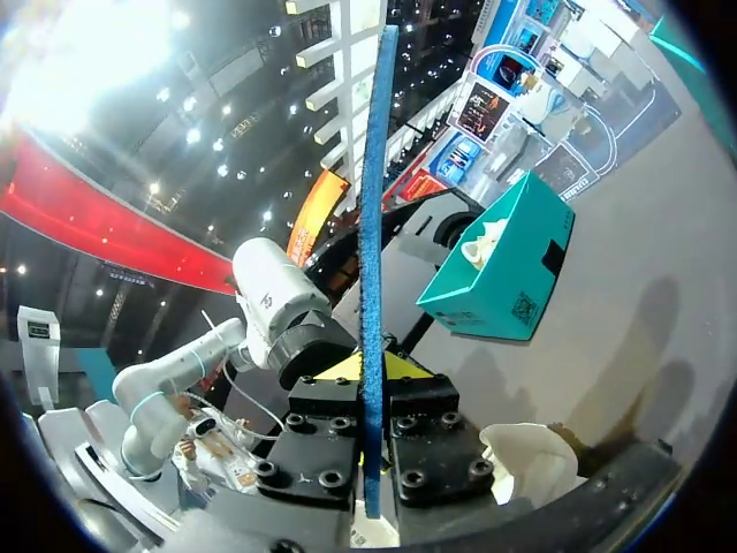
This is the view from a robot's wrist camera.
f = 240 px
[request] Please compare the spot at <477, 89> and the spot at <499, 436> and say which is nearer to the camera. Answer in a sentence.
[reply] From the camera's viewpoint, the closer of the spot at <477, 89> and the spot at <499, 436> is the spot at <499, 436>.
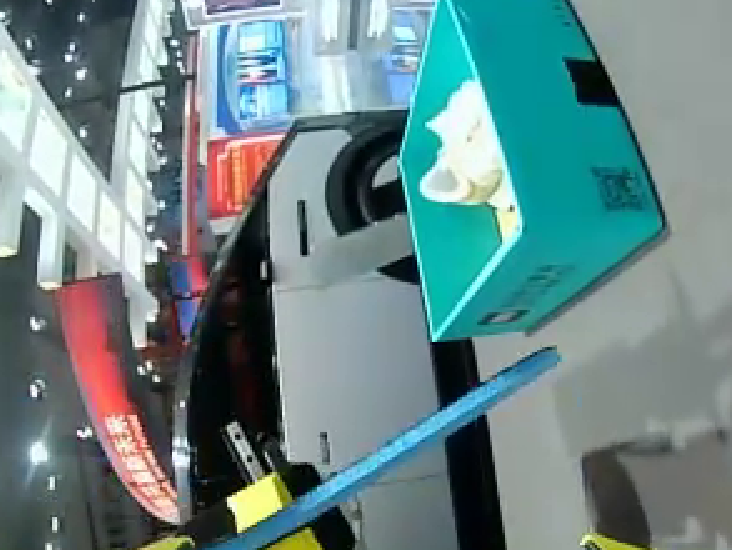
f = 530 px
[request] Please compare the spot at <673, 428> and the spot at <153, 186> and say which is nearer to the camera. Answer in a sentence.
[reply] From the camera's viewpoint, the closer of the spot at <673, 428> and the spot at <153, 186> is the spot at <673, 428>.
